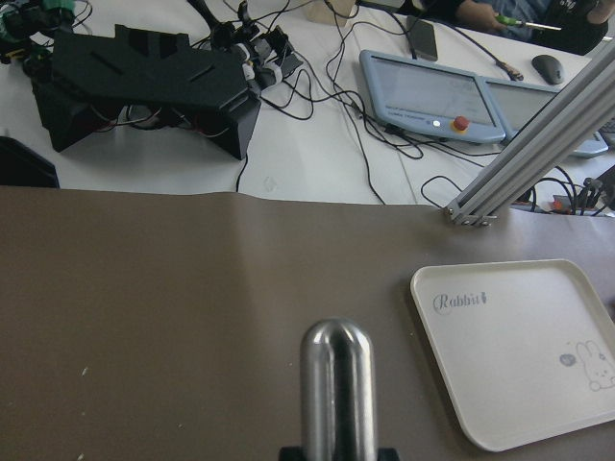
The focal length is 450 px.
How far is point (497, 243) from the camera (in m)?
0.649
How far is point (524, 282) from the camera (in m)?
0.625
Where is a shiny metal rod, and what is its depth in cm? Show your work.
Location: (338, 389)
Opposite edges: (301, 390), (374, 389)
Span in the image = √((374 − 301)² + (390 − 389)²) = 73 px
Physical span ≈ 2.1 cm
Depth = focal length × physical span / span in the image = 450 × 2.1 / 73 = 12.9 cm
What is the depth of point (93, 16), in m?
0.783
